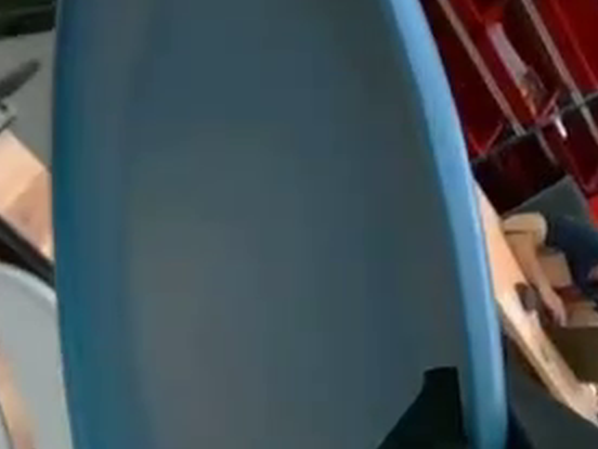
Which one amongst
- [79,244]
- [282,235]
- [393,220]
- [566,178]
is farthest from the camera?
[566,178]

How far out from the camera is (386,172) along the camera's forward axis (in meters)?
0.12

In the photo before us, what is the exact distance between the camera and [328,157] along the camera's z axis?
0.13m

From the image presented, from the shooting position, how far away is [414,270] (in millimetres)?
112

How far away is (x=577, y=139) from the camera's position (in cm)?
347.5

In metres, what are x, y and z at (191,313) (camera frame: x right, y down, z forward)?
(-0.027, 0.023, 0.183)

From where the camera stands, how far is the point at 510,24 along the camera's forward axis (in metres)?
3.01

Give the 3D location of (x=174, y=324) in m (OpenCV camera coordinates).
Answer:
(-0.032, 0.027, 0.191)

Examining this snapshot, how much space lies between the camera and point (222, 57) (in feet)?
0.52

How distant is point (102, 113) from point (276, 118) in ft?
0.26

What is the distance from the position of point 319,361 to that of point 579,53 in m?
3.21

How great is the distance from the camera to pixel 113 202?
20.9 centimetres

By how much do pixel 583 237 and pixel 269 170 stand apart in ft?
8.81

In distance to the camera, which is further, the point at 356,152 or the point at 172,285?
the point at 172,285

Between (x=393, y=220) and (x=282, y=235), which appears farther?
(x=282, y=235)

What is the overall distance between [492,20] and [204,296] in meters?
3.04

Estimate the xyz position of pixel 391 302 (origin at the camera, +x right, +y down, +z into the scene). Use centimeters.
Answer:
(1.6, 1.3, 11.7)

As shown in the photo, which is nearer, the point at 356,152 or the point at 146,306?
the point at 356,152

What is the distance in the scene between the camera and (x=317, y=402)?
0.14 m

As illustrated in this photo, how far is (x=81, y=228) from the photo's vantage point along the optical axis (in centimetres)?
21.9

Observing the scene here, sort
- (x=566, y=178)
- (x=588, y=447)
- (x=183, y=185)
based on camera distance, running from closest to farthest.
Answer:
(x=588, y=447) < (x=183, y=185) < (x=566, y=178)

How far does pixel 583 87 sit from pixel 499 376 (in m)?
3.32
